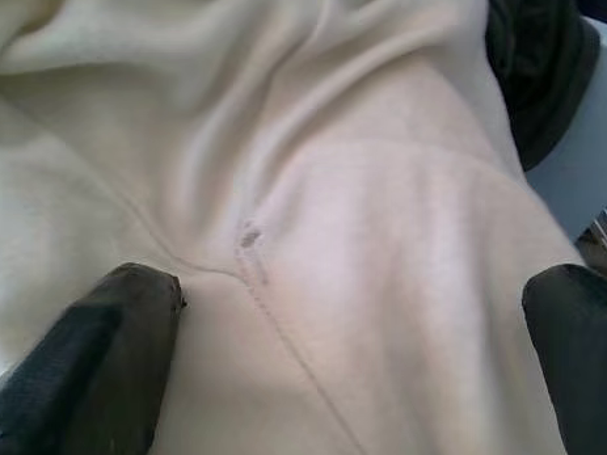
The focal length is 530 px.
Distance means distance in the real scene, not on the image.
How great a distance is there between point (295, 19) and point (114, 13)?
3.9 cm

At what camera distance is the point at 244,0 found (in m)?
0.117

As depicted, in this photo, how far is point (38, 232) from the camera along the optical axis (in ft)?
0.312

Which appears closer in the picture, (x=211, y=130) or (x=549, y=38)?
(x=211, y=130)

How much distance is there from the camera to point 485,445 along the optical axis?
9.1 centimetres

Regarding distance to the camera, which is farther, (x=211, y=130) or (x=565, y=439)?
(x=211, y=130)

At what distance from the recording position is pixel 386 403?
0.304 ft

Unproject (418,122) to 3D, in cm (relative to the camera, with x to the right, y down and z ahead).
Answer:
(2.7, -2.5, 12.5)

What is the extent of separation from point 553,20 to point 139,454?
0.320 metres

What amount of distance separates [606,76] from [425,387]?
0.966 feet

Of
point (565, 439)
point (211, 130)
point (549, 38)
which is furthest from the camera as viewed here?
point (549, 38)

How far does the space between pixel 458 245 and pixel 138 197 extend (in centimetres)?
6.7

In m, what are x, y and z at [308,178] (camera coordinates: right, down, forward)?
(0.001, -0.011, 0.117)

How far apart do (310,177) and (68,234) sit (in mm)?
50

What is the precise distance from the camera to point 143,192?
0.373ft

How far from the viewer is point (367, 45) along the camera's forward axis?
0.130m

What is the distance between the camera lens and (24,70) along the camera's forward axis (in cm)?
9.9

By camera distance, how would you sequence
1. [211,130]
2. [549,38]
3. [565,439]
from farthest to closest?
[549,38], [211,130], [565,439]

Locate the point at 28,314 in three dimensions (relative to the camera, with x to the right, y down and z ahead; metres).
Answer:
(-0.045, 0.014, 0.087)

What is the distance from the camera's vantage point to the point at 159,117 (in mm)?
115

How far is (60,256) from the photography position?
0.096 m

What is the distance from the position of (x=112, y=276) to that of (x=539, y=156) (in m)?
0.319

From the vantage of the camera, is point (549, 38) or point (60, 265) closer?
point (60, 265)
